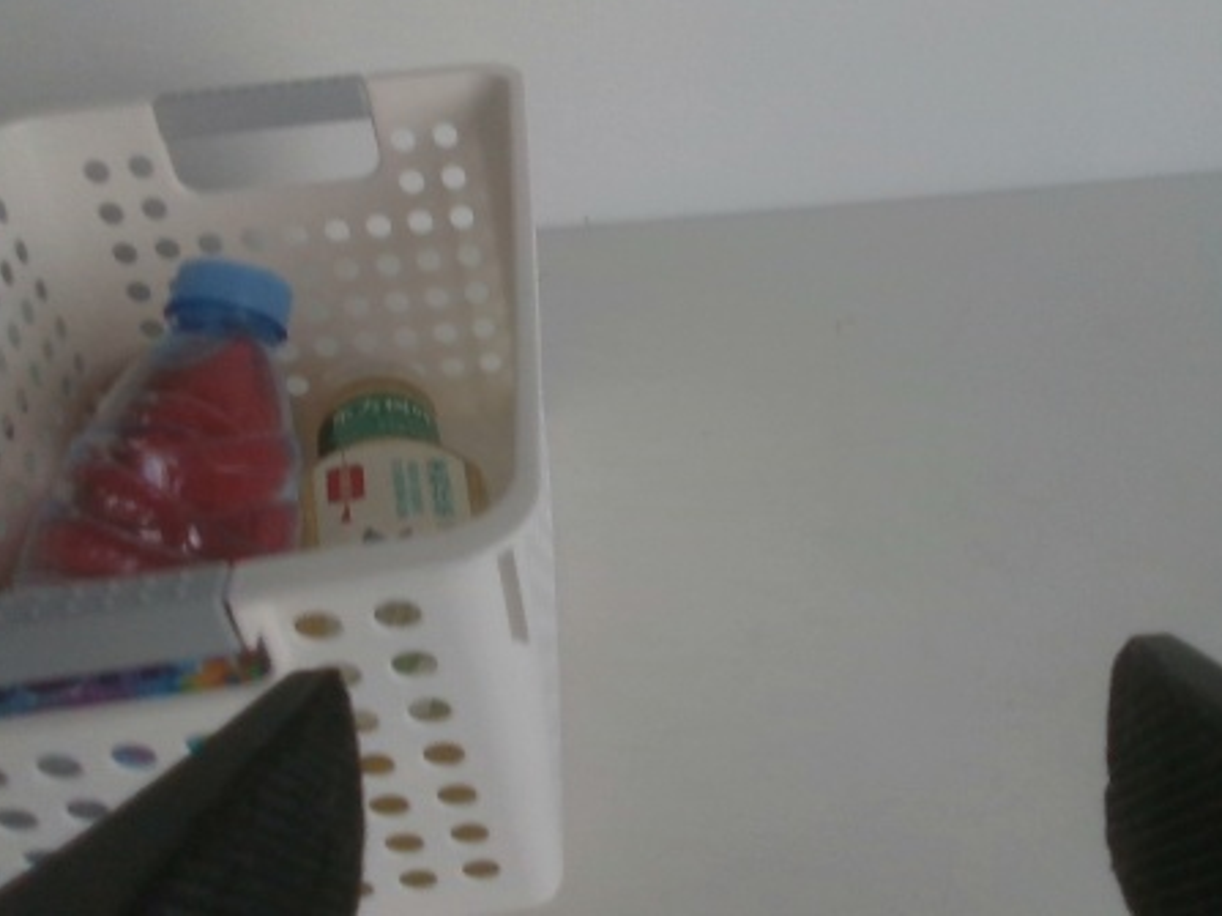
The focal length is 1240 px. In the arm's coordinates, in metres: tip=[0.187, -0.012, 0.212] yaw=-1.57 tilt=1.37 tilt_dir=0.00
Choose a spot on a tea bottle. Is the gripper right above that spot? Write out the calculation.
Tea bottle: at (384, 468)
Spot straight below the gripper: below the image
Gap right in the image: about -0.107 m
Gap up in the image: about 0.230 m
Image right, in the arm's axes = (cos(yaw), sin(yaw)) = (cos(-1.57), sin(-1.57)) = (0.001, -1.000)
Image up, in the arm's axes = (-sin(yaw), cos(yaw)) = (1.000, 0.001)
Move = gap right * image right + gap up * image up = -0.107 * (0.001, -1.000) + 0.230 * (1.000, 0.001) = (0.230, 0.107) m
New position = tip + move = (0.187, -0.012) + (0.230, 0.107) = (0.417, 0.095) m
Distance to move = sqrt(0.230^2 + 0.107^2) = 0.254 m
Lined up (within 0.02 m)? 0.254 >= 0.02, so no
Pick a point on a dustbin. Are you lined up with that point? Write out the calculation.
Dustbin: at (419, 619)
Spot straight below the gripper: below the image
Gap right in the image: about -0.062 m
Gap up in the image: about 0.097 m
Image right, in the arm's axes = (cos(yaw), sin(yaw)) = (cos(-1.57), sin(-1.57)) = (0.001, -1.000)
Image up, in the arm's axes = (-sin(yaw), cos(yaw)) = (1.000, 0.001)
Move = gap right * image right + gap up * image up = -0.062 * (0.001, -1.000) + 0.097 * (1.000, 0.001) = (0.097, 0.062) m
New position = tip + move = (0.187, -0.012) + (0.097, 0.062) = (0.284, 0.050) m
Distance to move = sqrt(0.097^2 + 0.062^2) = 0.115 m
Lined up (within 0.02 m)? 0.115 >= 0.02, so no
